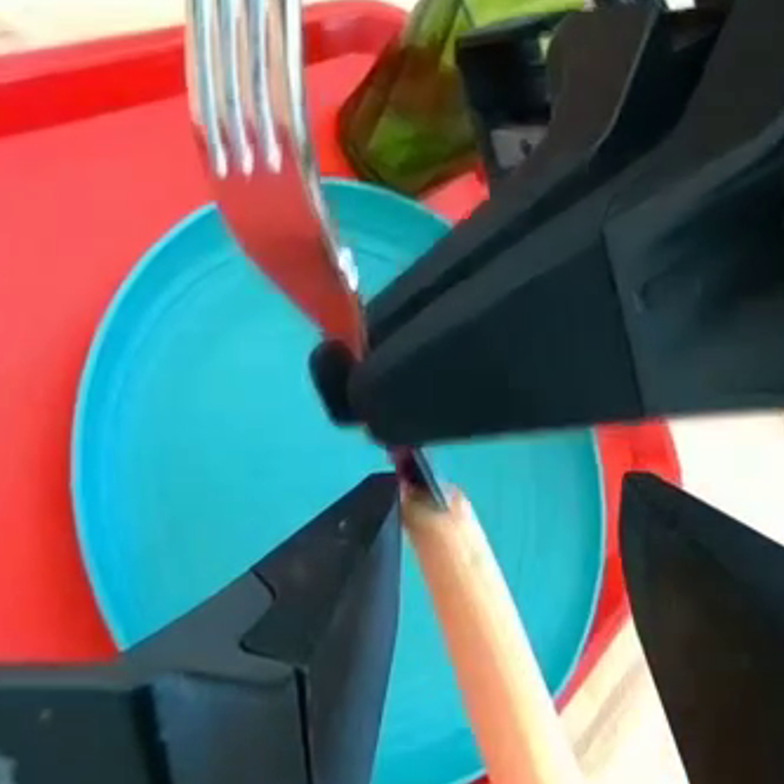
Which direction, right or left, is a sideways-moving arm going if it passes over the handle near x=505, y=693 before the fork near x=248, y=92?
Options: right | left
left
If the fork near x=248, y=92 were pushed to the left in the image, would it end up nearer the photo's centre?
Options: no | yes
no
